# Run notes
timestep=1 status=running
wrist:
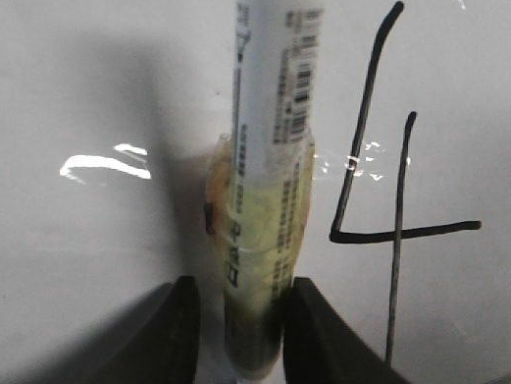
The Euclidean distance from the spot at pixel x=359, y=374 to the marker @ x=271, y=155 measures 4 cm.
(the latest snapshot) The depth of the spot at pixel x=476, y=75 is 17 cm.
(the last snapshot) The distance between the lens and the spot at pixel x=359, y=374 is 8 cm.
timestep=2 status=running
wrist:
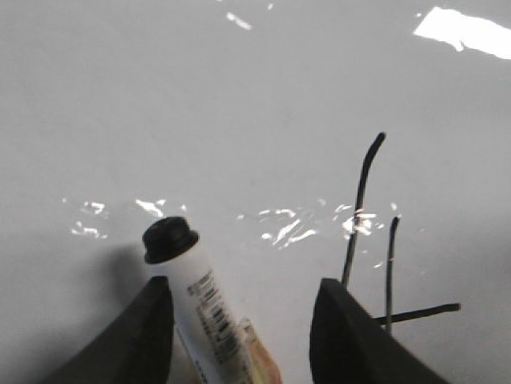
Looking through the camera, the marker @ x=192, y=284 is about 13 cm away.
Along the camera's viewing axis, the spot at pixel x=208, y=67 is 15 cm out.
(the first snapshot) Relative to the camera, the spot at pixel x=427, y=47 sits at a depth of 15 cm.
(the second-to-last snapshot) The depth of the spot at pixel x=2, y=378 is 10 cm.
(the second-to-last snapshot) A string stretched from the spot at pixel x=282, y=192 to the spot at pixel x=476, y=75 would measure 11 cm.
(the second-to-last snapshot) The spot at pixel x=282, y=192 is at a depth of 9 cm.
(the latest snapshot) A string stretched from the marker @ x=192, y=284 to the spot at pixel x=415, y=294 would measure 12 cm.
